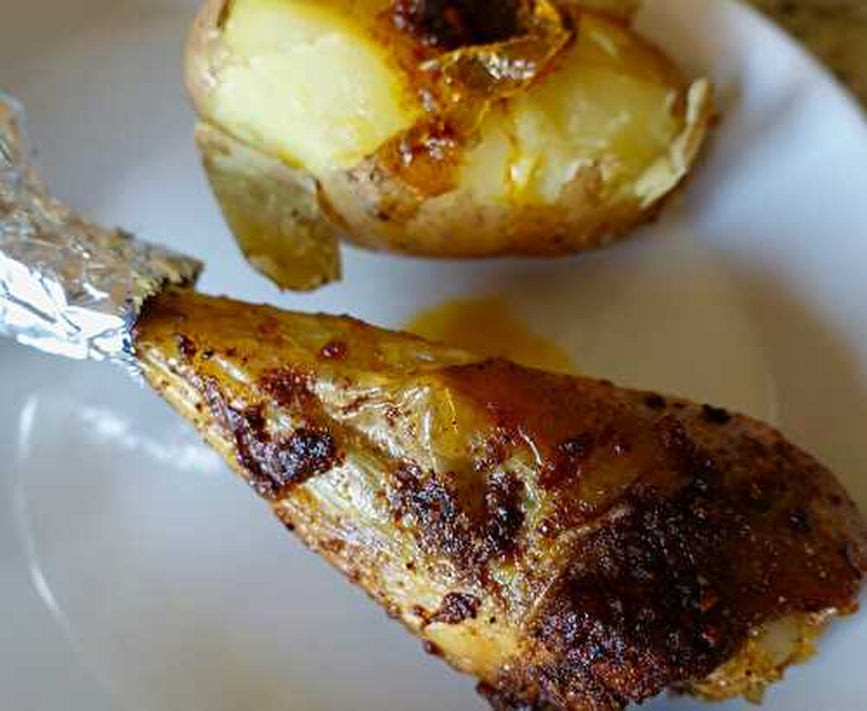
Prompt: What is the depth value of the orange sauce @ (489, 333)?
A) 501 millimeters
B) 231 millimeters
Response: B) 231 millimeters

Prompt: what is distance of the spot at pixel (49, 44) to the camera
A) 59 millimeters
B) 246 millimeters
C) 121 millimeters
D) 502 millimeters
Response: B) 246 millimeters

Prompt: If you measured from the camera, would the spot at pixel (153, 33) or the spot at pixel (451, 40) be closer?
A) the spot at pixel (451, 40)
B) the spot at pixel (153, 33)
Response: A) the spot at pixel (451, 40)

Prompt: How far is the orange sauce @ (489, 333) from the spot at pixel (49, 44)?
A) 40 millimeters
B) 79 millimeters
Response: B) 79 millimeters

